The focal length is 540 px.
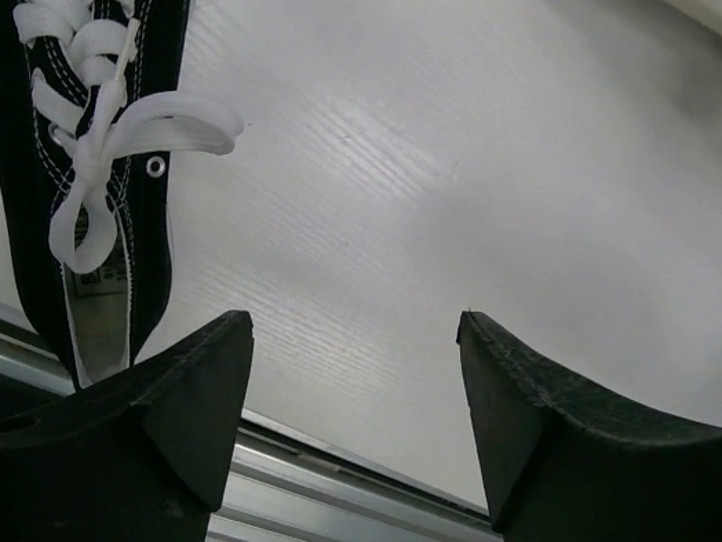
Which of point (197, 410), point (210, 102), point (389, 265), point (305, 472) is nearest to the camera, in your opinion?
point (197, 410)

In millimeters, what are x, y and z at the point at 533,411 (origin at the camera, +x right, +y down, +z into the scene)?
(27, 22, 84)

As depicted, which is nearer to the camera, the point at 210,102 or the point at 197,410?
the point at 197,410

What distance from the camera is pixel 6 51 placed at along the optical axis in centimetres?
18.5

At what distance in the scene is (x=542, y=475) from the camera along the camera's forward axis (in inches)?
3.18

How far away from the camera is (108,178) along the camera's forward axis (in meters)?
0.17

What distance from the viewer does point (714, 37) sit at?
1.188 ft

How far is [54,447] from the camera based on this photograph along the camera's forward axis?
62 mm

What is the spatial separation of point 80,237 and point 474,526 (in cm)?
35.9

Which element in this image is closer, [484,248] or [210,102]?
[210,102]

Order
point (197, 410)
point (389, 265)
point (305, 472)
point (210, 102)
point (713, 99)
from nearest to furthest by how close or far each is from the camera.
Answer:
point (197, 410)
point (210, 102)
point (389, 265)
point (305, 472)
point (713, 99)

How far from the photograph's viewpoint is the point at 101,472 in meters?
0.07

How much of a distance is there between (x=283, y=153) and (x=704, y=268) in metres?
0.36

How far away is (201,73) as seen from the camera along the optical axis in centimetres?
25.4

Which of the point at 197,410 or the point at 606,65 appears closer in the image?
the point at 197,410

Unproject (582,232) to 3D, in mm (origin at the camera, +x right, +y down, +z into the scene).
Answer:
(154, -27, 370)

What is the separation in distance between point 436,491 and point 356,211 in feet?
0.72

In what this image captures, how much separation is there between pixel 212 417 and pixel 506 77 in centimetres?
27.0

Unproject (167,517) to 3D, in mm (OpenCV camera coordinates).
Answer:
(-33, 42, 93)

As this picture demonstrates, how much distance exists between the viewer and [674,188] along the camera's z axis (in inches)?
15.38

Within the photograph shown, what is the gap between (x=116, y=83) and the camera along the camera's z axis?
0.527ft

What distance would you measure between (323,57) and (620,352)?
12.64 inches

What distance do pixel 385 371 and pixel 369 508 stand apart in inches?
4.05
